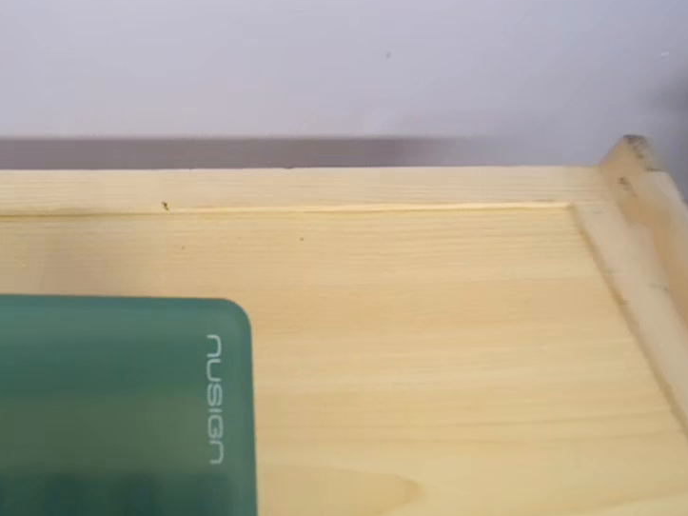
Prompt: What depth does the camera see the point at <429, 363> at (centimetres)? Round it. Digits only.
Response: 24

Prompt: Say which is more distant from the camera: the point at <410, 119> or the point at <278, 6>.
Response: point at <410, 119>

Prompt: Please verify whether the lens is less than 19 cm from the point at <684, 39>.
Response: no

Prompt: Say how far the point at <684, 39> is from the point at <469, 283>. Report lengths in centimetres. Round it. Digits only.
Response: 21

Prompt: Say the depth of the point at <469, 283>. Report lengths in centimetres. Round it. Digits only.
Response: 26

